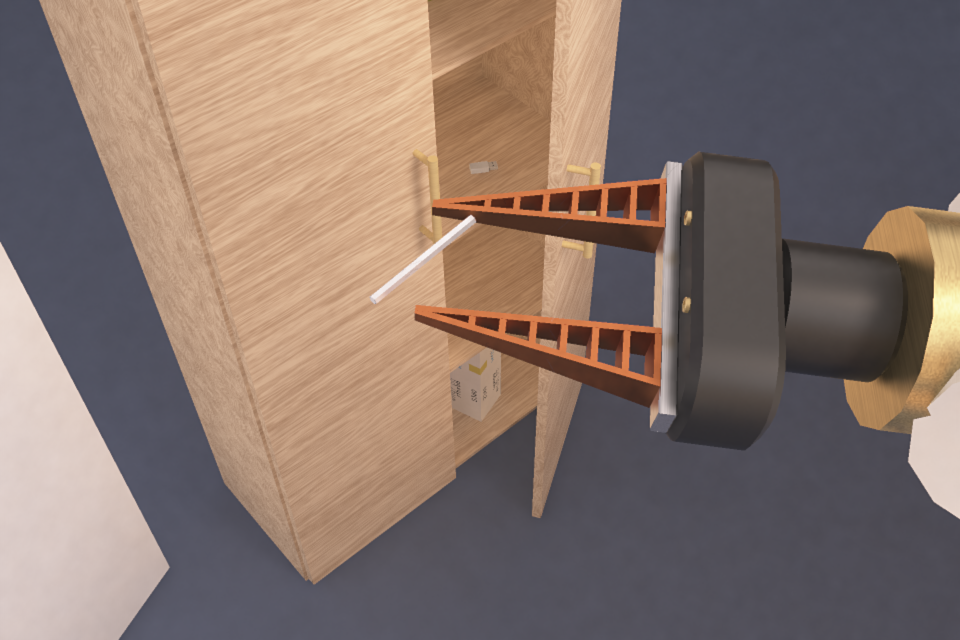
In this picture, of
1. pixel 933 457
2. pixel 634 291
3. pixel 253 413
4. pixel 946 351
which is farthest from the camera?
pixel 634 291

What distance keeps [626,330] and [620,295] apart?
1.587 metres

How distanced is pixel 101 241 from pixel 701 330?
1.894 m

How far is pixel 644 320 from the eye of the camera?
6.128 ft

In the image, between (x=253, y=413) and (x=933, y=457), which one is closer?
(x=933, y=457)

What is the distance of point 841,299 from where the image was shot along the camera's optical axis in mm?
331

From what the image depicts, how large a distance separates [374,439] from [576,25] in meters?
0.671

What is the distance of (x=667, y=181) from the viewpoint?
368 millimetres

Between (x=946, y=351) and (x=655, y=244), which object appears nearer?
(x=946, y=351)

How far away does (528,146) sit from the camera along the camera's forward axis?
1.397m

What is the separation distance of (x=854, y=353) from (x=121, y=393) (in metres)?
1.625

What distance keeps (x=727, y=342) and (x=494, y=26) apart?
891 mm

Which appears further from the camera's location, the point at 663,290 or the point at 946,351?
the point at 663,290

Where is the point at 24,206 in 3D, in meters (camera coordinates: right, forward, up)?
(-0.926, 2.089, 0.231)

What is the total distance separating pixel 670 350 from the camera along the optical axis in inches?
13.16

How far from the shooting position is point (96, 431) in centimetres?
127.7

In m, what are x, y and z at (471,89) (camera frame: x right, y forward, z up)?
(-0.012, 1.481, 0.332)

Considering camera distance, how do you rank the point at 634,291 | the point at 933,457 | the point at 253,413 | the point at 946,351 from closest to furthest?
the point at 946,351
the point at 933,457
the point at 253,413
the point at 634,291

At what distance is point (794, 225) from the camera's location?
202.2 centimetres

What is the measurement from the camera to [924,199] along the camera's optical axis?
2.065 m

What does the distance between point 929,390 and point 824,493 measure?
1390mm

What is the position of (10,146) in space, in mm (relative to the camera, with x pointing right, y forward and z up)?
(-1011, 2213, 374)

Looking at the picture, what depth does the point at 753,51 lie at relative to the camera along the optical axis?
7.871 ft
